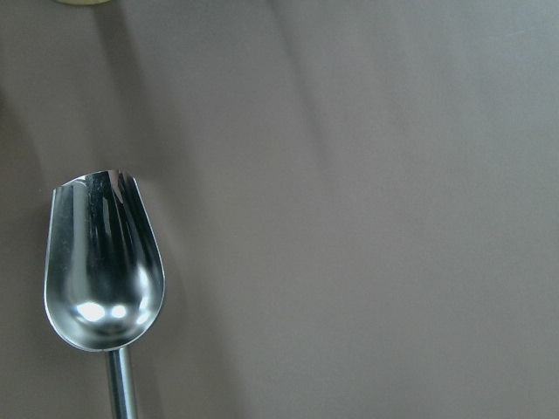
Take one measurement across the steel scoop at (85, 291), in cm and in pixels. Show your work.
Physical size ~ 9.6 cm
Opposite edges: (44, 289), (162, 297)
Size in pixels = sqrt((162 - 44)**2 + (297 - 289)**2) = 118 px
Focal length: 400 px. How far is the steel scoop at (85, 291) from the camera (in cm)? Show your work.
Distance from the camera = focal length * physical size / size in pixels = 400 * 9.6 / 118 = 32.5 cm
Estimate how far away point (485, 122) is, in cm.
36.4
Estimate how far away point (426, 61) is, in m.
0.36
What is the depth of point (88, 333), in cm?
32.0
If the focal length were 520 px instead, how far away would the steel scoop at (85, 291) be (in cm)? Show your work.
Distance from the camera = focal length * physical size / size in pixels = 520 * 9.6 / 118 = 42.3 cm
